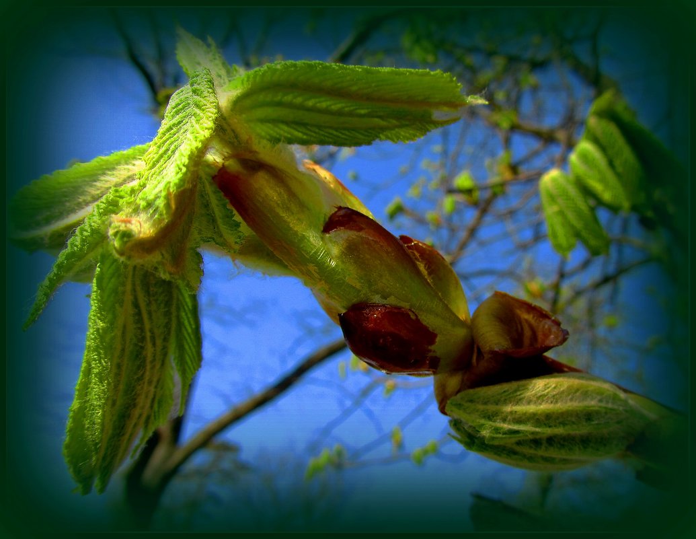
Give me the depth of the reddish brown bud scale @ column 390, row 338. Report lengths in cm. A rough figure will do.

It's about 11 cm away.

Quick check: width of the reddish brown bud scale @ column 390, row 338? Report lengths in cm. A rough figure will do.

About 1 cm across.

Judging by the image, how wide do you think the young green leaf @ column 342, row 103 is? Report lengths in cm. A rough figure will do.

My estimate is 1 cm.

How long is the young green leaf @ column 342, row 103 physically? Report lengths in cm. A rough figure will do.

About 4 cm, I think.

